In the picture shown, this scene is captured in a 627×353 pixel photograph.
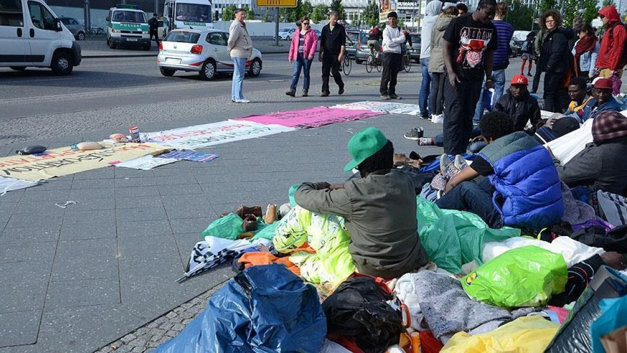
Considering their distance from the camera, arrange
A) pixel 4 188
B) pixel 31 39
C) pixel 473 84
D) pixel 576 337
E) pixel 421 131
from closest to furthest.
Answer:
1. pixel 576 337
2. pixel 4 188
3. pixel 473 84
4. pixel 421 131
5. pixel 31 39

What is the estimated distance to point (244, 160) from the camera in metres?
7.52

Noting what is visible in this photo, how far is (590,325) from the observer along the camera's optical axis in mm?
2020

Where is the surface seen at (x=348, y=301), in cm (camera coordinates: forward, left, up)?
(312, -18, -65)

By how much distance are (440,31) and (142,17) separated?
22733 mm

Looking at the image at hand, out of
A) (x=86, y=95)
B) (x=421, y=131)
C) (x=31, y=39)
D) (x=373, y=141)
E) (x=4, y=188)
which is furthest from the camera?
(x=31, y=39)

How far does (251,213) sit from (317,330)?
2437 mm

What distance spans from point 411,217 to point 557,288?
3.09 ft

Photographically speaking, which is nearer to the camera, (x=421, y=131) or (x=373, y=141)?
(x=373, y=141)

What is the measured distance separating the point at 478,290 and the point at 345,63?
19.1 m

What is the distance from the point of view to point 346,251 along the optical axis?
3.95m

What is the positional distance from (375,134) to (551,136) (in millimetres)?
4128

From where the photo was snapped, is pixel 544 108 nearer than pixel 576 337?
No

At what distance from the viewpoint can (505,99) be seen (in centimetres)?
779

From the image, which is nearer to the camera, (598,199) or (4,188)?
(598,199)

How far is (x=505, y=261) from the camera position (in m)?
3.59

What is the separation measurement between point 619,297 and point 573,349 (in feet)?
0.86

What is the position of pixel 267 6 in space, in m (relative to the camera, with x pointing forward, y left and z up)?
(34.91, 2.67, 9.84)

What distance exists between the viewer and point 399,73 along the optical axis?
2223 cm

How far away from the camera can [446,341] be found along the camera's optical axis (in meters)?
3.20

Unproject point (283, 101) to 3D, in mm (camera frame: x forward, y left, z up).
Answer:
(12961, 650, 1615)

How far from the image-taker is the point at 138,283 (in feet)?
13.3

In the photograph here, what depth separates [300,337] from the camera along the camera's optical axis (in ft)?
9.24
